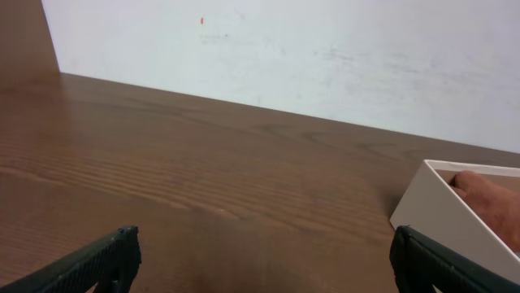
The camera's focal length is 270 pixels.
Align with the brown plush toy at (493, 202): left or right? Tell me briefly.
The brown plush toy at (493, 202) lies to the gripper's right.
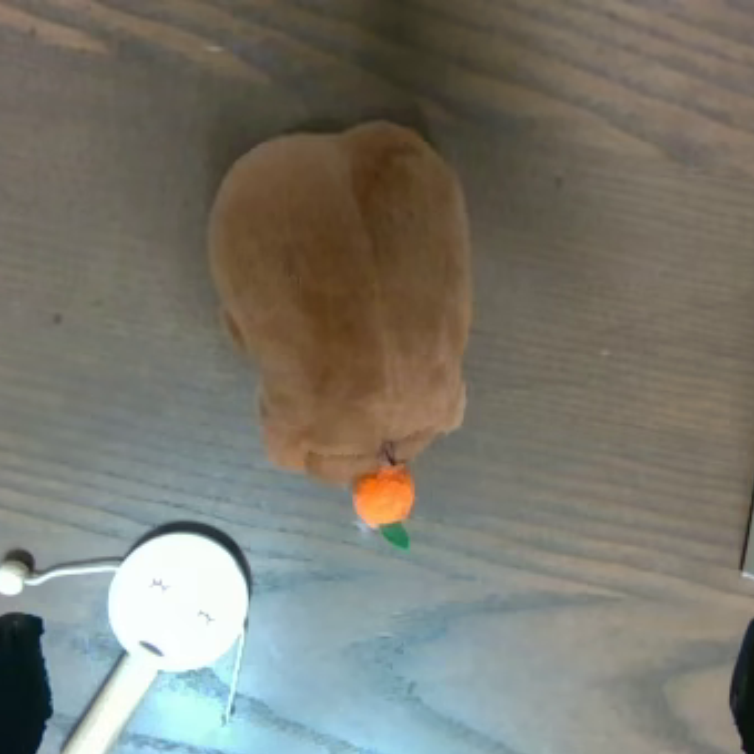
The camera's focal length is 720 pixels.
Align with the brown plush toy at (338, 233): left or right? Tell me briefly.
The brown plush toy at (338, 233) lies to the gripper's left.
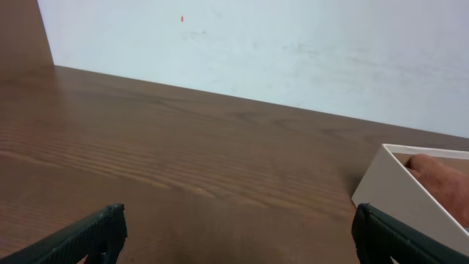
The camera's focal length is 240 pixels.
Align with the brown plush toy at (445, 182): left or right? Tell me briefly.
The brown plush toy at (445, 182) lies to the gripper's right.
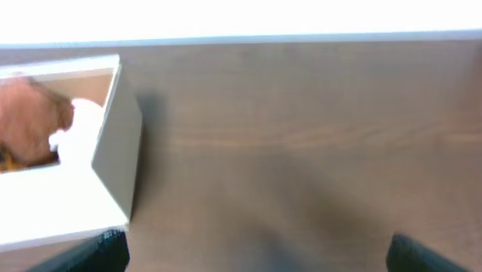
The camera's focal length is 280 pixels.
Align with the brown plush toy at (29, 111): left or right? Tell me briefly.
The brown plush toy at (29, 111) lies to the gripper's left.
